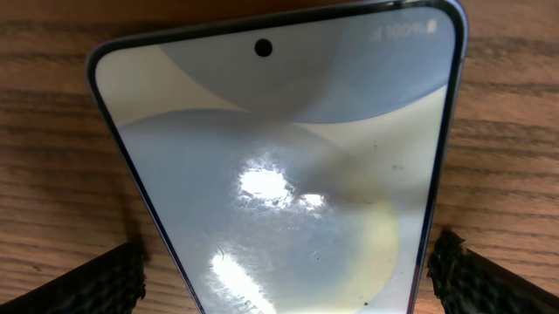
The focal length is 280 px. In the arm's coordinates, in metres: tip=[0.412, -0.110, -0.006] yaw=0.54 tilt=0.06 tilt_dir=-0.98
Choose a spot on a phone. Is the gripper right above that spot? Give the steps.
Phone: pixel (278, 112)
Where the gripper would land: (277, 257)
Gap right in the picture ≈ 0.000 m
Gap up in the picture ≈ 0.051 m
Picture right, in the arm's axes = (cos(yaw), sin(yaw)) = (cos(0.54), sin(0.54)) = (0.858, 0.514)
Picture up, in the arm's axes = (-sin(yaw), cos(yaw)) = (-0.514, 0.858)
Move = gap right × picture right + gap up × picture up = 0.000 × (0.858, 0.514) + 0.051 × (-0.514, 0.858) = (-0.026, 0.044) m
New position = tip + move = (0.412, -0.110) + (-0.026, 0.044) = (0.386, -0.066) m
Distance to move = √((-0.026)² + 0.044²) = 0.051 m
Lined up (within 0.02 m)? 0.051 ≥ 0.02, so no
